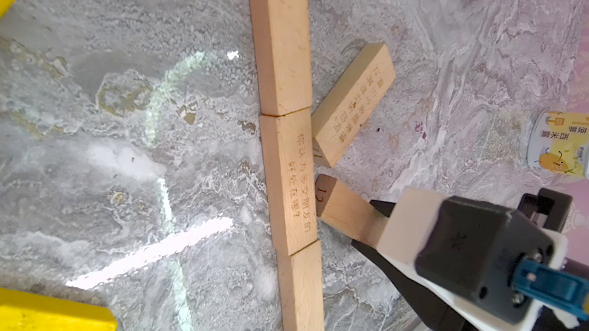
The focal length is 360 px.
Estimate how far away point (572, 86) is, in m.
0.565
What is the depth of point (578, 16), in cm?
47.5
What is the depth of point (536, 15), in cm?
38.7
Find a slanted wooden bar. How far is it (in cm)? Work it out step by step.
Pixel: (353, 103)
Edges: (313, 154), (387, 47)
Size in the image = sqrt((387 - 313)^2 + (154 - 47)^2) = 130 px
Real size ≈ 7.8 cm
Depth = focal length * real size / size in the image = 360 * 7.8 / 130 = 21.6 cm
